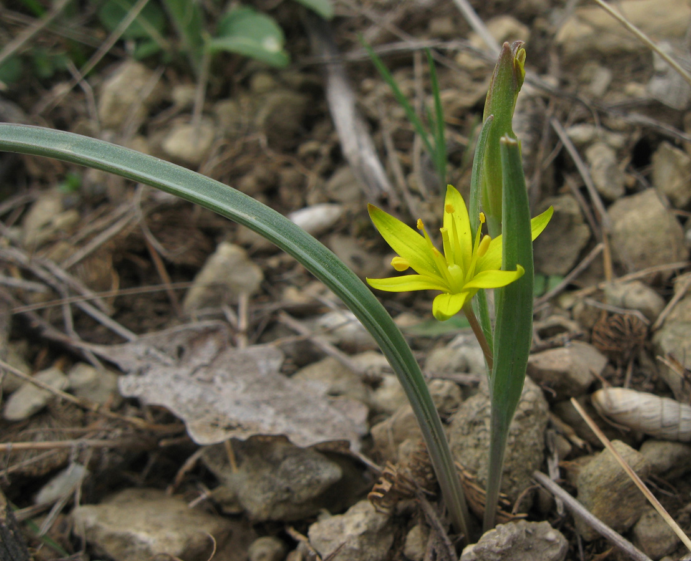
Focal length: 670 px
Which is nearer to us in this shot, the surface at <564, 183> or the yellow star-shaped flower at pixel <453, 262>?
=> The yellow star-shaped flower at pixel <453, 262>.
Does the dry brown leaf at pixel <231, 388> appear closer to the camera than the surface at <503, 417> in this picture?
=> No.
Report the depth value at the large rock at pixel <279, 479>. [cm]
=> 10.1 cm.
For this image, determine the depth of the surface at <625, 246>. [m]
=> 0.121 m.
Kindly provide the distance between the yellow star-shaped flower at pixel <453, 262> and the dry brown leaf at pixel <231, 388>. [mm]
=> 51 mm.
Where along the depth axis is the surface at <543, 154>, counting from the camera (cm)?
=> 13.3 cm.
